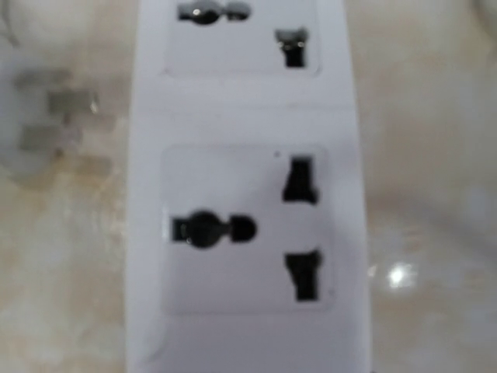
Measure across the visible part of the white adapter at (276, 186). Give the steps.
Physical size: about 4.8 cm
Edges: (129, 186), (363, 186)
Size in pixels = 363 - 129 = 234 px
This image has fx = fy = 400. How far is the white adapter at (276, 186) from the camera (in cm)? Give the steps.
Depth = focal length * physical size / size in pixels = 400 * 4.8 / 234 = 8.2 cm
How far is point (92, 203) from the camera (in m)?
0.114
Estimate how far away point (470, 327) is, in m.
0.121
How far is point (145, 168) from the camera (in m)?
0.079
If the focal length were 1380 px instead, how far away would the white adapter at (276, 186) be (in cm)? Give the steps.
Depth = focal length * physical size / size in pixels = 1380 * 4.8 / 234 = 28.3 cm
